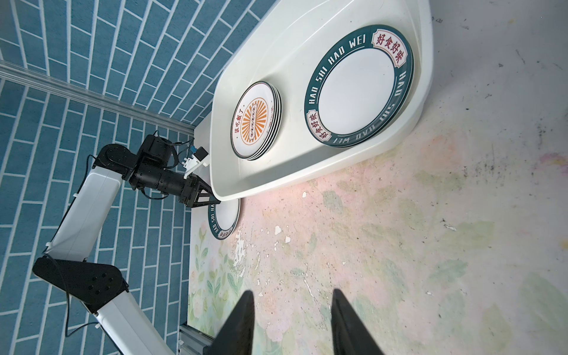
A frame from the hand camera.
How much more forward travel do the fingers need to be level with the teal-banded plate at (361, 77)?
roughly 30.1 cm
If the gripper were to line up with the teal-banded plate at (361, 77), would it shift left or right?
right
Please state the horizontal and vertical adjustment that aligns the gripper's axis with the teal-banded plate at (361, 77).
right: 12.3 cm and up: 8.8 cm
